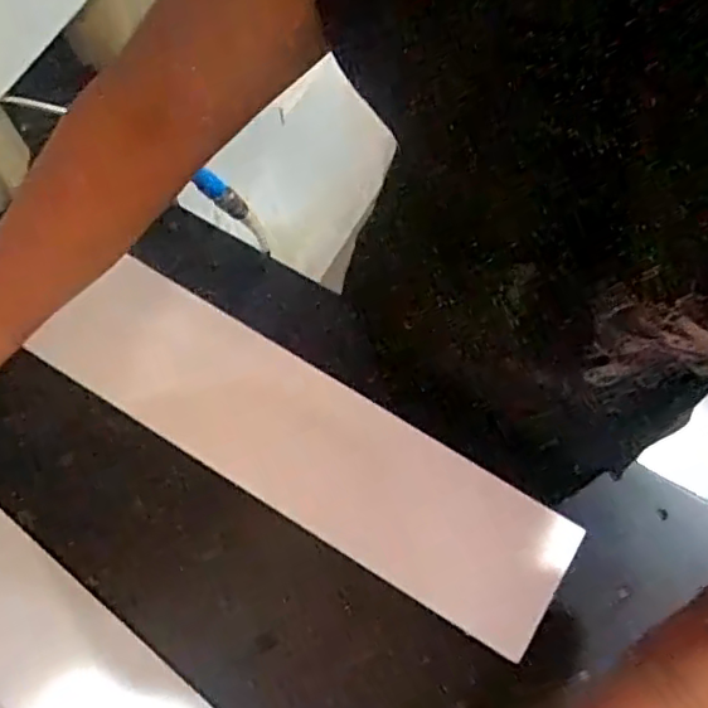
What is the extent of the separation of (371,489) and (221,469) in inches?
4.97

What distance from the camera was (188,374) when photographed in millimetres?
629

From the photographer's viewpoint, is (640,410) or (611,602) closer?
(640,410)

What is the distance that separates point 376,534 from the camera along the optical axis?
0.606 m

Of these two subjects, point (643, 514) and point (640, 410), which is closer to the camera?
point (640, 410)

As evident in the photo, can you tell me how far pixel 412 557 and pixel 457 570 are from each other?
0.037m

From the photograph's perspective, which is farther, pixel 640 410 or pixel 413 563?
pixel 413 563

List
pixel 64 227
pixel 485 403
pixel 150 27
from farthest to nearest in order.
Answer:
pixel 485 403 > pixel 64 227 > pixel 150 27

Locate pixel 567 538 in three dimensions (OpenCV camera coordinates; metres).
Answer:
(0.170, 0.147, 0.589)

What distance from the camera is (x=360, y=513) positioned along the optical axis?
610 millimetres

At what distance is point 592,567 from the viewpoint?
25.71 inches

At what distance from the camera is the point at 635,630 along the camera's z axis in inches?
24.26

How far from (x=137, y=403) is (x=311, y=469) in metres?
0.157

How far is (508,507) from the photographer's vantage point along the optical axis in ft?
1.967

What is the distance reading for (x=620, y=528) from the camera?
0.665m

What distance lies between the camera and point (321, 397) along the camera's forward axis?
0.622m

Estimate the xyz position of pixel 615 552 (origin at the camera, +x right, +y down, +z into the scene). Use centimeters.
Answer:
(23.2, 17.6, 65.6)

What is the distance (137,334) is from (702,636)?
47.9cm

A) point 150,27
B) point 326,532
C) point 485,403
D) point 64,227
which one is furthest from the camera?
point 326,532

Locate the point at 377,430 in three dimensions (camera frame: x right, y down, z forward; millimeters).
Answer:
(20, 64, 620)

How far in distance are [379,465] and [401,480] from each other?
0.85 inches

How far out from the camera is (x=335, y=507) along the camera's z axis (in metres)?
0.612

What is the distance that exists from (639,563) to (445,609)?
19.0cm
